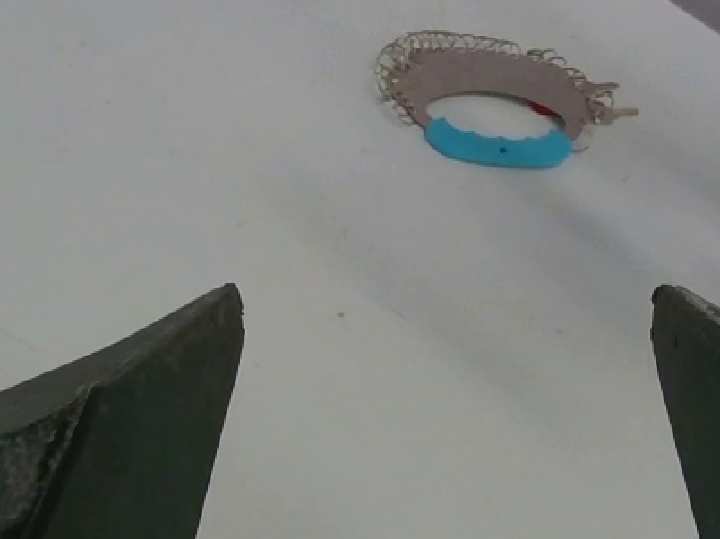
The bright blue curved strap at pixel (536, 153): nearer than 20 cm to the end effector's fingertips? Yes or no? No
